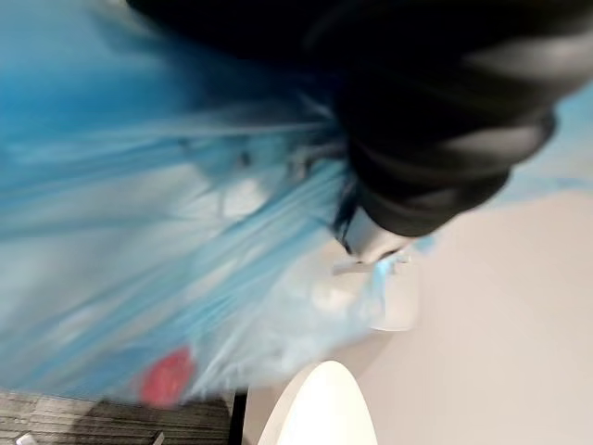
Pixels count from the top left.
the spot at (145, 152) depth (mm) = 97
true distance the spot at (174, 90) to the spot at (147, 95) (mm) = 9
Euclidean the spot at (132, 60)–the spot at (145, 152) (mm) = 28
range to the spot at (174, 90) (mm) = 92
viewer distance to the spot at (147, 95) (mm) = 92
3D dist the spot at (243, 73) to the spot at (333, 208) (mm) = 52
